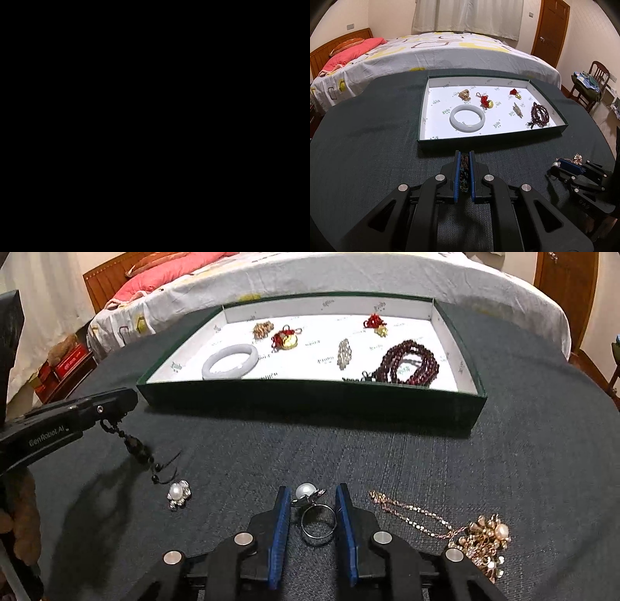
What's the camera's distance to pixel (556, 142)?
214 mm
What's the camera's distance to the bed at (436, 50)?
443 mm
What's the camera's distance to the green box tray at (513, 137)?
186 mm
What's the camera's distance to pixel (515, 84)?
351 mm
What's the camera's distance to the dark cloth at (368, 135)?
186 mm
What's the camera's distance to pixel (491, 127)?
228 mm
Report the depth value at pixel (364, 117).
219 mm
